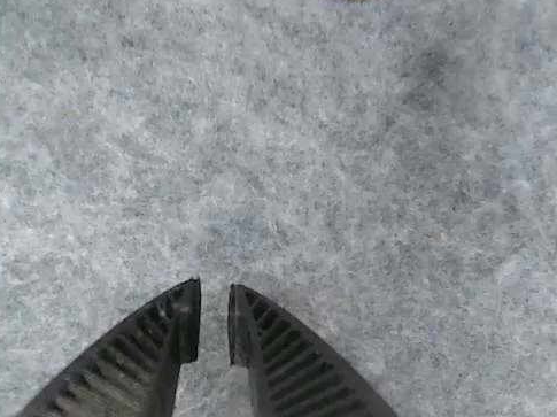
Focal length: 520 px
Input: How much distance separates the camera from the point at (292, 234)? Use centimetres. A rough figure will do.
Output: 15 cm
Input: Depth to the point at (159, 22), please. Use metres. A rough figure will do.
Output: 0.15 m
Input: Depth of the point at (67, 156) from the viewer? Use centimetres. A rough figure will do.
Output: 14 cm
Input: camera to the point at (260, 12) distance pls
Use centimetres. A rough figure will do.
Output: 16 cm
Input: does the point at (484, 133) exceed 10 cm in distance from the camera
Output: yes
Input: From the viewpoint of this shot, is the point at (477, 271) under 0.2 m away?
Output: yes
